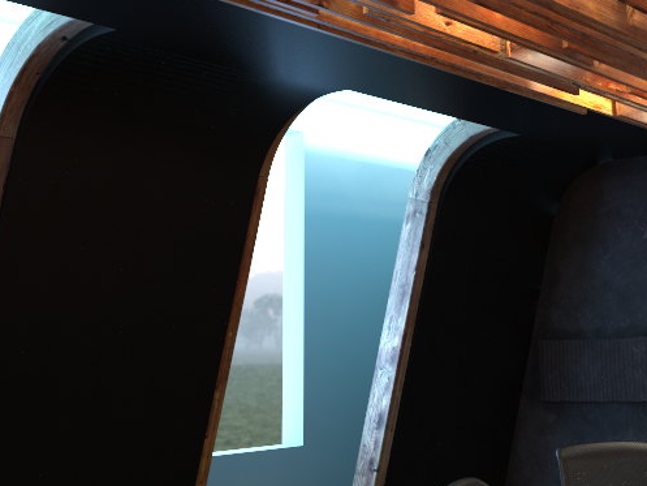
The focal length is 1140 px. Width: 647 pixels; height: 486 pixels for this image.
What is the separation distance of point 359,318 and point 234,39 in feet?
13.9

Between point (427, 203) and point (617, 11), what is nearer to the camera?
point (617, 11)

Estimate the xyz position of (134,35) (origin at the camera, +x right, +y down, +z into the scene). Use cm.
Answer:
(-82, -89, 492)

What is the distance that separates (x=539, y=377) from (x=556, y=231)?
111 centimetres

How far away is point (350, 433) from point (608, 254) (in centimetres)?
233

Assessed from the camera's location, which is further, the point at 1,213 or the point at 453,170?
the point at 453,170

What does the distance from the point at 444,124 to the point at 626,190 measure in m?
1.85

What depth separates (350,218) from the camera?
29.2ft

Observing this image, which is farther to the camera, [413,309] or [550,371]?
[550,371]

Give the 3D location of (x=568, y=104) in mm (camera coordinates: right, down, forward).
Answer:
(1285, -718, 5901)

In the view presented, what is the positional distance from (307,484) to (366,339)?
119 cm

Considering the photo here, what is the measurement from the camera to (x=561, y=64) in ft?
16.9

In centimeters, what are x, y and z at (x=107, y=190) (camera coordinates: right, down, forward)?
(-104, -26, 563)

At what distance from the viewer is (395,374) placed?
774 cm

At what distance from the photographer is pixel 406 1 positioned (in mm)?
4130

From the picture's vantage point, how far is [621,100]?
578cm

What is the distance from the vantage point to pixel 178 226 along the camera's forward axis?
6.02m

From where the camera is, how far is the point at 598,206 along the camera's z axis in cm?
863

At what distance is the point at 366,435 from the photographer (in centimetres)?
786

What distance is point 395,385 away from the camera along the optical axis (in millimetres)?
7751

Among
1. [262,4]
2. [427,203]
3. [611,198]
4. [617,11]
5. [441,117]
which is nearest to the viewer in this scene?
[262,4]

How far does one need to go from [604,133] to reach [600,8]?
3.16 meters

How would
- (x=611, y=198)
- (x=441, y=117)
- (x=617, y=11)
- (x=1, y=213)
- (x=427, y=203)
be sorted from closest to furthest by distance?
1. (x=617, y=11)
2. (x=1, y=213)
3. (x=427, y=203)
4. (x=611, y=198)
5. (x=441, y=117)
